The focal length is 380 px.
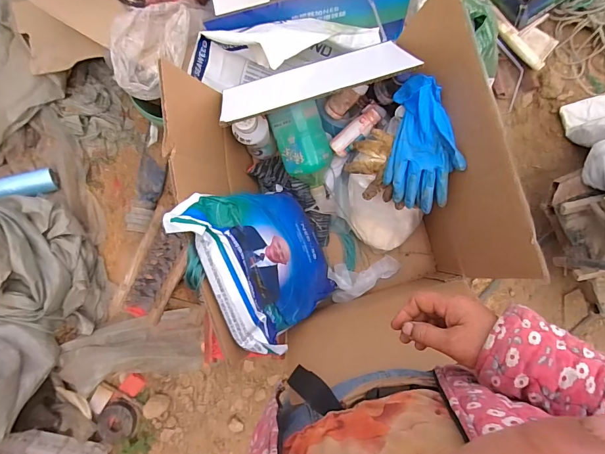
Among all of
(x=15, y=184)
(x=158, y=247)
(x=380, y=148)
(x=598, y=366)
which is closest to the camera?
(x=598, y=366)

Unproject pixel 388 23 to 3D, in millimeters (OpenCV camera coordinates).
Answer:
(195, -461, 833)

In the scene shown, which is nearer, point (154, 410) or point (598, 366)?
point (598, 366)

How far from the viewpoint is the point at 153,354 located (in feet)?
4.045

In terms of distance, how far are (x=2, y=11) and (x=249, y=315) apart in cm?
143.7

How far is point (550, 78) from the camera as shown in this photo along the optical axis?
1277 mm

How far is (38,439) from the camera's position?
3.888 ft

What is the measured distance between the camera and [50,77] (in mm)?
1268

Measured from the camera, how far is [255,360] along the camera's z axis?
1287 millimetres

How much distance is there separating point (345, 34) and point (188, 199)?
50.4cm

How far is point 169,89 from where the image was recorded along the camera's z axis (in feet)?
1.832

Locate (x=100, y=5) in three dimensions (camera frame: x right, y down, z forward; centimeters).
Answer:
(-56.0, -61.4, 105.0)

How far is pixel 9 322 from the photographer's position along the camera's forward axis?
110.9 cm

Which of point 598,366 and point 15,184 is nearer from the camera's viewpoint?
point 598,366

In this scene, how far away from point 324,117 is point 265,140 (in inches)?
5.31

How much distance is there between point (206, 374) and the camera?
1282 mm

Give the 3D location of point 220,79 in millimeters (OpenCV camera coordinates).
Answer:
(-186, -337, 855)

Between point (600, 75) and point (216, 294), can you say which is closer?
point (216, 294)

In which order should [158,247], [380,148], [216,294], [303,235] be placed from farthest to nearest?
[158,247], [303,235], [380,148], [216,294]

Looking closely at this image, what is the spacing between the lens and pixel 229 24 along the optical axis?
0.789 m

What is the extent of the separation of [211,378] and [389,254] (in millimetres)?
796

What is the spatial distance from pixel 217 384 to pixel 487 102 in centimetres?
116.3

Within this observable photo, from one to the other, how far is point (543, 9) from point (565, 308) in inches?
40.11
